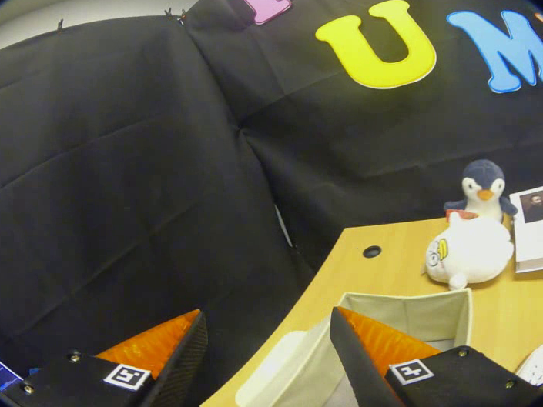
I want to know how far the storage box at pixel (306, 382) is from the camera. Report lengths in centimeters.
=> 24.8 cm.
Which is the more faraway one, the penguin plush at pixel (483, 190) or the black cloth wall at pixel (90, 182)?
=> The black cloth wall.
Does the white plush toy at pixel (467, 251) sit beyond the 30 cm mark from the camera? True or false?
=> True.
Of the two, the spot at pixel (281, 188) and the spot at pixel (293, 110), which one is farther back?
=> The spot at pixel (281, 188).
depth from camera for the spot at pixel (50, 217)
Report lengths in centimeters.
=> 50.5 cm.
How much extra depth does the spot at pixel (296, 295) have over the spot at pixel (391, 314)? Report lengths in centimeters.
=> 79.8 cm.
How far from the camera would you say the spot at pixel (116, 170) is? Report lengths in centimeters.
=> 66.8 cm.
